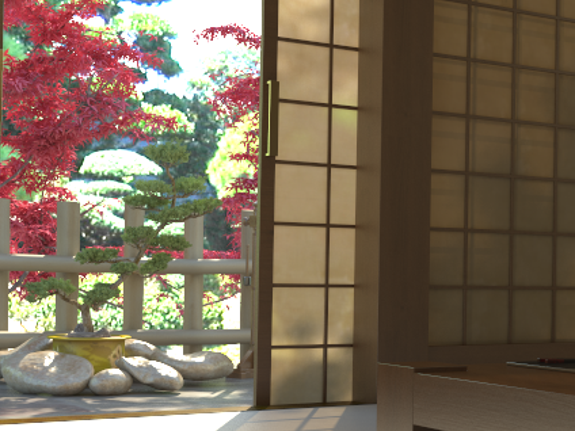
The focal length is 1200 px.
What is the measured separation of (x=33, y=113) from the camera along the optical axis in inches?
321

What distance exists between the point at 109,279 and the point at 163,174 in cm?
108

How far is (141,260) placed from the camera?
286 inches

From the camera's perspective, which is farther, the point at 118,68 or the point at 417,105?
the point at 118,68

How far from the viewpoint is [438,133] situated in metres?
5.15

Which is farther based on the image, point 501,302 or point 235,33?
point 235,33

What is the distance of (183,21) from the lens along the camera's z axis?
1131 centimetres

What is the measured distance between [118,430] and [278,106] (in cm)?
152

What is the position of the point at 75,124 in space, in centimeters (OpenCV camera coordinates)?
(-128, -55, 748)

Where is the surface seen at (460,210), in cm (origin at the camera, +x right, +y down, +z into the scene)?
(75, -2, 520)

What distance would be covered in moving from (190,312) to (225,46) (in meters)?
4.48

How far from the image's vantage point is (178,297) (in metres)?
11.2

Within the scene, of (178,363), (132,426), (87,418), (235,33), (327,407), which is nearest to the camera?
(132,426)

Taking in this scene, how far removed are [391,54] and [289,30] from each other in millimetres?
427

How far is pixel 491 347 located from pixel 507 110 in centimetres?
106

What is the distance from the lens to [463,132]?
521 cm

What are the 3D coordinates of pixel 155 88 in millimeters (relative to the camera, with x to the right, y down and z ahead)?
(-1201, -1161, 11212)

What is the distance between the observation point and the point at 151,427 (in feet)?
13.3

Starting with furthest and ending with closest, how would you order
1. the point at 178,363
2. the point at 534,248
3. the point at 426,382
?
the point at 178,363, the point at 534,248, the point at 426,382

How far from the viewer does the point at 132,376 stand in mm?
6194

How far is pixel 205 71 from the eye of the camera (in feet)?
37.2

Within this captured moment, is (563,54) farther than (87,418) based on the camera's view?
Yes

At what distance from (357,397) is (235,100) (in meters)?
5.30
